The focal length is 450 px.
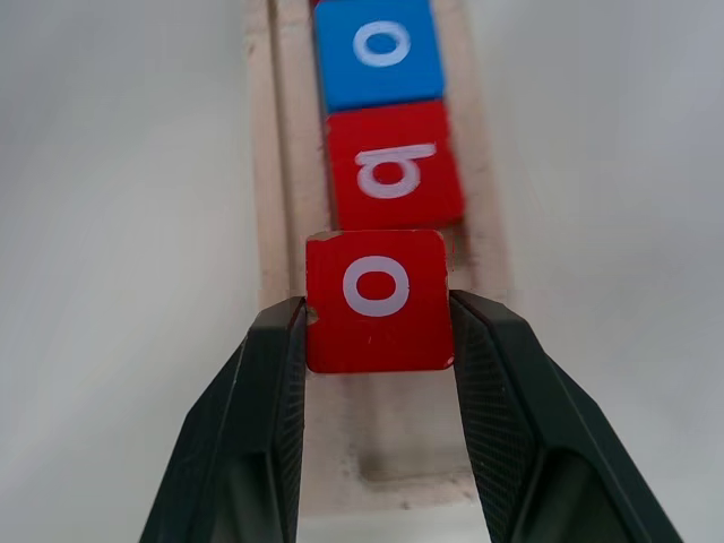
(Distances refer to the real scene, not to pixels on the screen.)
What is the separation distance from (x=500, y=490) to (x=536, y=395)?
0.059 feet

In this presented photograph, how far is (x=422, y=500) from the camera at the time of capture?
9.8 cm

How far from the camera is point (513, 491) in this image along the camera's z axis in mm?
63

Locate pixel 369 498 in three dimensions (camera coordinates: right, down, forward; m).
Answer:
(0.003, 0.050, 0.099)

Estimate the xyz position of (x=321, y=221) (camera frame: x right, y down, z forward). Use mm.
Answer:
(-9, -13, 117)

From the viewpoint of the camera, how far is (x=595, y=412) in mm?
62

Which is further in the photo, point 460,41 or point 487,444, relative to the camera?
point 460,41

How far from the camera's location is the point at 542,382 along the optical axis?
64 mm

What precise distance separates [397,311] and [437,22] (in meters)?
0.088

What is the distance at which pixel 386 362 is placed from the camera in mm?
92

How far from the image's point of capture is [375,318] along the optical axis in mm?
94

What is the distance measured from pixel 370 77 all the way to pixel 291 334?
0.233 feet

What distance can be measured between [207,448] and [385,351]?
0.043 meters

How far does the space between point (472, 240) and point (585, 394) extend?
2.25 inches

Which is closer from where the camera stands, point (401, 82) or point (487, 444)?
point (487, 444)

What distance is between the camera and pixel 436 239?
98mm

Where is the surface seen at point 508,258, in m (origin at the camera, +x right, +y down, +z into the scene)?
(0.040, -0.003, 0.116)

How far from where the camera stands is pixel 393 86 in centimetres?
11.2

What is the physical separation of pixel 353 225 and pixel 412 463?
0.057m

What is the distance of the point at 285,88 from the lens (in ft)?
0.405
